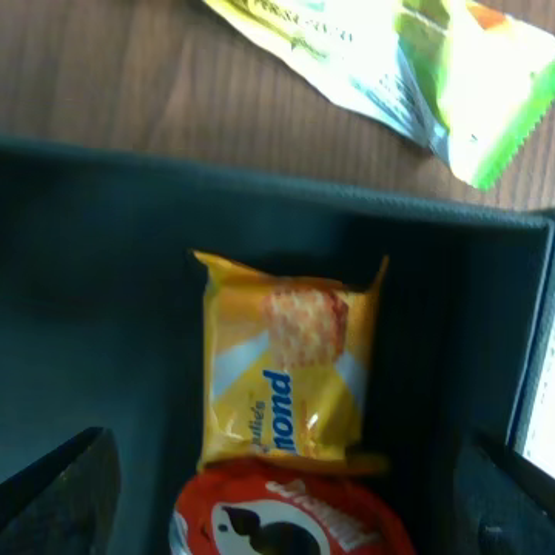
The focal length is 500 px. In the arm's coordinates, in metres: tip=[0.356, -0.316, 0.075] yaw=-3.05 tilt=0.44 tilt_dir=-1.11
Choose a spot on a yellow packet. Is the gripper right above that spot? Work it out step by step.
Yellow packet: pixel (289, 324)
Going straight down, the gripper lands at: (311, 383)
Gap right in the picture ~ -0.007 m
Gap up in the picture ~ 0.017 m
Picture right, in the arm's axes = (cos(yaw), sin(yaw)) = (cos(-3.05), sin(-3.05)) = (-0.996, -0.091)
Picture up, in the arm's axes = (-sin(yaw), cos(yaw)) = (0.091, -0.996)
Move = gap right * picture right + gap up * picture up = -0.007 * (-0.996, -0.091) + 0.017 * (0.091, -0.996) = (0.009, -0.016) m
Goal = tip + move = (0.356, -0.316) + (0.009, -0.016) = (0.365, -0.332) m
Length of the move = sqrt(0.009**2 + (-0.016)**2) = 0.018 m
Lined up (within 0.02 m)? 0.018 < 0.02, so yes
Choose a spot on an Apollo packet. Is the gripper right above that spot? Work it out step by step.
Apollo packet: pixel (440, 67)
Going straight down, the gripper lands at: (311, 383)
Gap right in the picture ~ 0.035 m
Gap up in the picture ~ 0.090 m
Picture right, in the arm's axes = (cos(yaw), sin(yaw)) = (cos(-3.05), sin(-3.05)) = (-0.996, -0.091)
Picture up, in the arm's axes = (-sin(yaw), cos(yaw)) = (0.091, -0.996)
Move = gap right * picture right + gap up * picture up = 0.035 * (-0.996, -0.091) + 0.090 * (0.091, -0.996) = (-0.027, -0.093) m
Goal = tip + move = (0.356, -0.316) + (-0.027, -0.093) = (0.329, -0.409) m
Length of the move = sqrt((-0.027)**2 + (-0.093)**2) = 0.097 m
Lined up (within 0.02 m)? 0.097 >= 0.02, so no
